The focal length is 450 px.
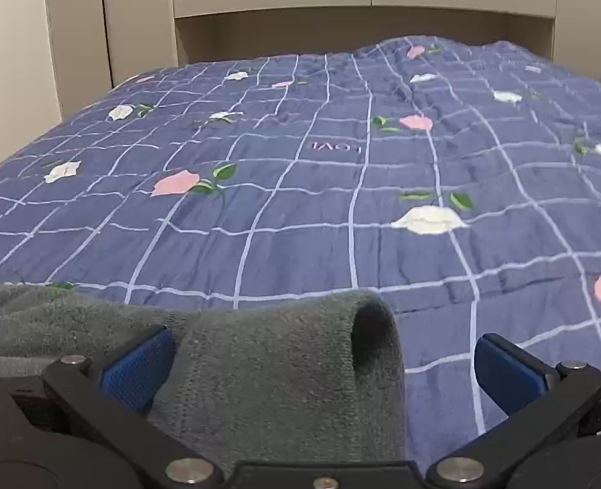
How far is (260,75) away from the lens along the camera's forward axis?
854 millimetres

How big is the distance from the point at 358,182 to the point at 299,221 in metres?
0.084

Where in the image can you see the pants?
[284, 356]

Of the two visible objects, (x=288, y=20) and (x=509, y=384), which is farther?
(x=288, y=20)

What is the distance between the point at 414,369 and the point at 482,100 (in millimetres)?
517

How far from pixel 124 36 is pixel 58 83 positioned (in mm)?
357

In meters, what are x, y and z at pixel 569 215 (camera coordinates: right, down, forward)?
(0.190, -0.019, 0.287)

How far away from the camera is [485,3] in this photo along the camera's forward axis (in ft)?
4.356

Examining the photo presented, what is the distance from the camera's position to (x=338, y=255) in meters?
0.289

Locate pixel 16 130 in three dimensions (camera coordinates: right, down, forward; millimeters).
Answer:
(-1031, -394, 1395)

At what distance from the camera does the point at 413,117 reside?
553 millimetres

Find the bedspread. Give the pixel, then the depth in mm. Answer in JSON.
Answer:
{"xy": [382, 183], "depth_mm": 384}

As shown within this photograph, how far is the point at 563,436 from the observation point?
6.7cm

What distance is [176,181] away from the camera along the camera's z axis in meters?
0.407

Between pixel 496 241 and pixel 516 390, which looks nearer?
pixel 516 390

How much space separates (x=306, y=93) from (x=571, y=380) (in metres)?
0.675

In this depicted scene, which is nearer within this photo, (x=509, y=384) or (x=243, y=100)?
(x=509, y=384)

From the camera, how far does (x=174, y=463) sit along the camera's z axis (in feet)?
0.196

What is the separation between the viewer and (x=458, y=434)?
167 mm
